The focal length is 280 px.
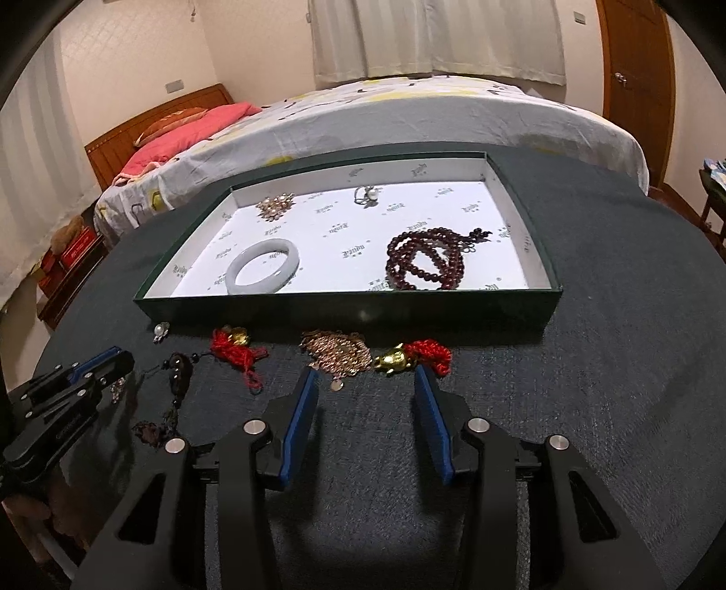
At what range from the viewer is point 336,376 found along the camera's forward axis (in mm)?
151

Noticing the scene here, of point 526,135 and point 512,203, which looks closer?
point 512,203

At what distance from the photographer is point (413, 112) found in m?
0.437

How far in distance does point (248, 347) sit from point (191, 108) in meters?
1.707

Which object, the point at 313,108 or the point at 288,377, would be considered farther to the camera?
the point at 313,108

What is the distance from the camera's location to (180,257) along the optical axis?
253 mm

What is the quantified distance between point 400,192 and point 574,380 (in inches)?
9.50

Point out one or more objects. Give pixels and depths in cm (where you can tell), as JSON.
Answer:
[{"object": "gold-and-pearl cluster brooch", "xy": [275, 205], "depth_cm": 29.8}, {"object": "small pearl ring", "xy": [368, 195]}, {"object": "pale jade-white bangle", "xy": [262, 266]}, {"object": "white patterned cover", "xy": [431, 114], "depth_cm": 42.9}, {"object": "red tassel", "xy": [433, 354], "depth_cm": 13.9}]

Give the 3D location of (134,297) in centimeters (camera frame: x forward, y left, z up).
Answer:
(19.2, 21.6, 0.7)

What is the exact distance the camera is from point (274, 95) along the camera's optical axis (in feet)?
5.264

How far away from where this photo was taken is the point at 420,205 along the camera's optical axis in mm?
255

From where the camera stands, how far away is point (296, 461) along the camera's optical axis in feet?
0.240

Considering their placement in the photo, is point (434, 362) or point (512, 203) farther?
point (512, 203)

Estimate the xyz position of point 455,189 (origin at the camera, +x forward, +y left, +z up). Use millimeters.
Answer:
(266, -93, 121)

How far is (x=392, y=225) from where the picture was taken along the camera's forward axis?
0.238 metres

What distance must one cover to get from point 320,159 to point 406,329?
0.455 metres

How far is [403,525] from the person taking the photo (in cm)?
9.3

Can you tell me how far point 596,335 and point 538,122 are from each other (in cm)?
47.2
